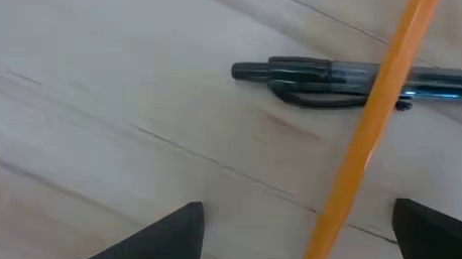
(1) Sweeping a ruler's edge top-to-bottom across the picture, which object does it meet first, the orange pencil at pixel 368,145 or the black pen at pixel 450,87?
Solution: the black pen
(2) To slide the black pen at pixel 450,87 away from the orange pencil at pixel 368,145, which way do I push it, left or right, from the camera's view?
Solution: right
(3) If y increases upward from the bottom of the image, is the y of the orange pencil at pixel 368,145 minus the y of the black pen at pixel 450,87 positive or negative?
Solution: negative
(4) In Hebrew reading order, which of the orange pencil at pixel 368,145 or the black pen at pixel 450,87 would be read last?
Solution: the orange pencil
